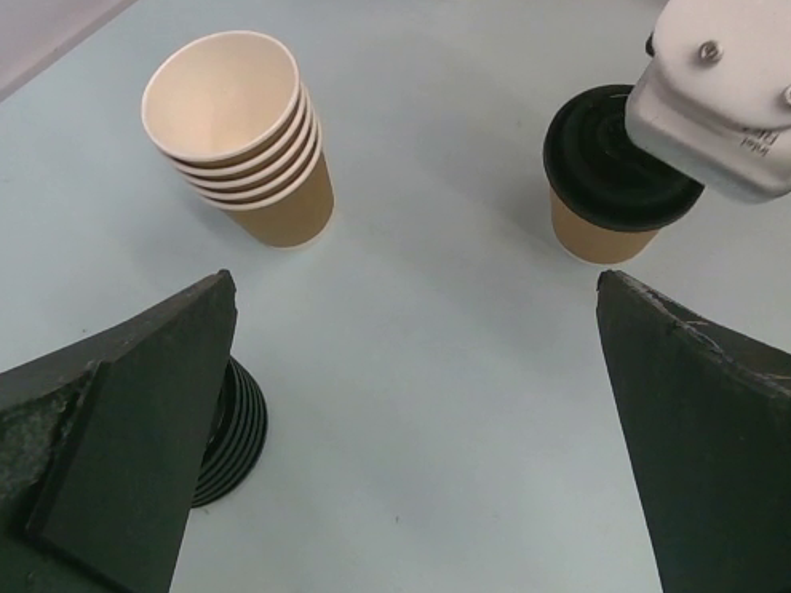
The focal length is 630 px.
Question: Which side should I shove the kraft-paper cup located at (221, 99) from, right or left, so it slides out of the frame across the more distant side edge?
Answer: Left.

Question: With the camera's rightward direction counted as positive, is the sideways correction the gripper needs to line up with the round black lid negative or positive?
Answer: Positive.

Question: If someone blew on the round black lid from the side facing the middle of the photo, which way would it drift in the image, right or left?
Answer: Right.

Question: Suppose a toy car drives from the kraft-paper cup straight to the photo's left side. Does it have to cross the middle of the photo?
Answer: No.

